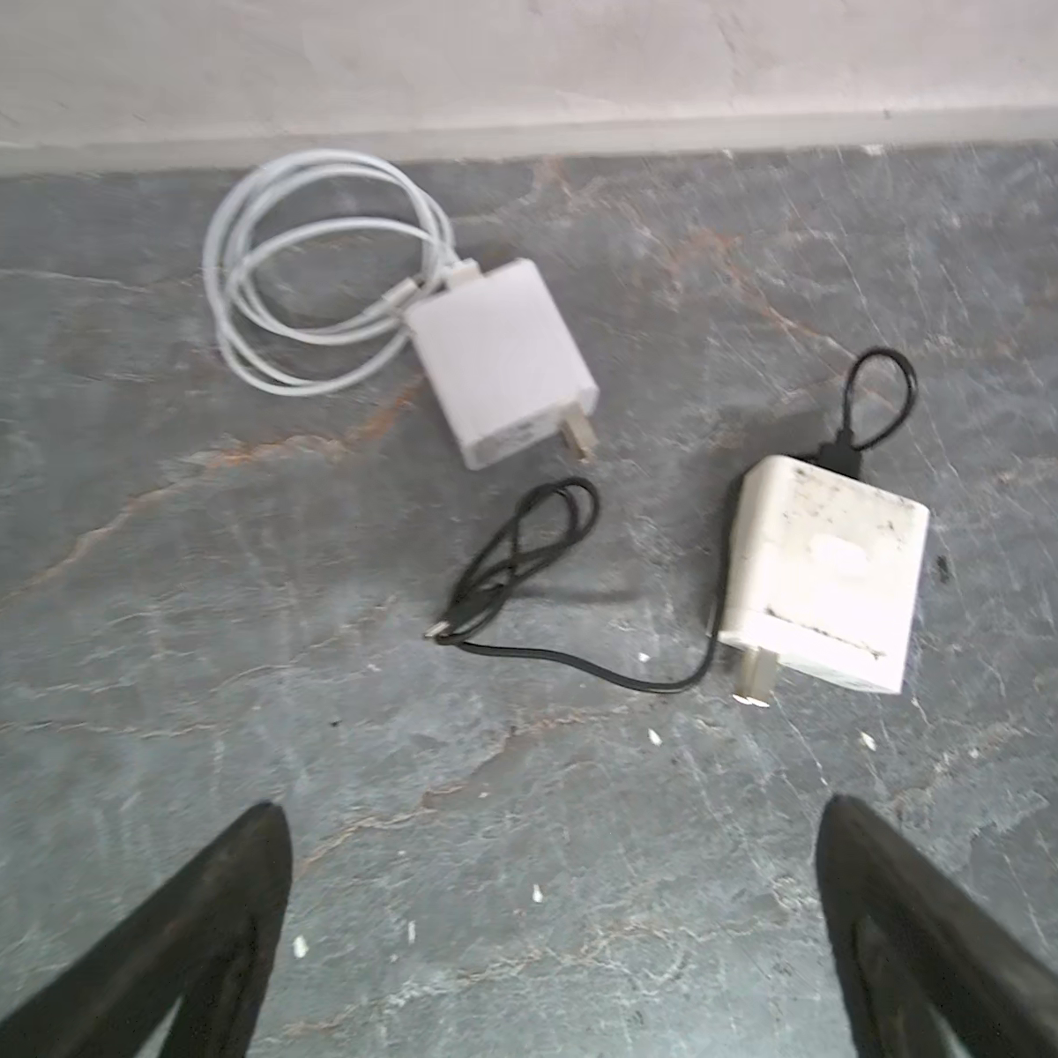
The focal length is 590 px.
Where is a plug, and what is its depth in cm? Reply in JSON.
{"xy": [494, 339], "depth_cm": 19.9}
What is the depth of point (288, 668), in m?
0.198
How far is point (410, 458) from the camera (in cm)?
21.7
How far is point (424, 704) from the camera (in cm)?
19.7
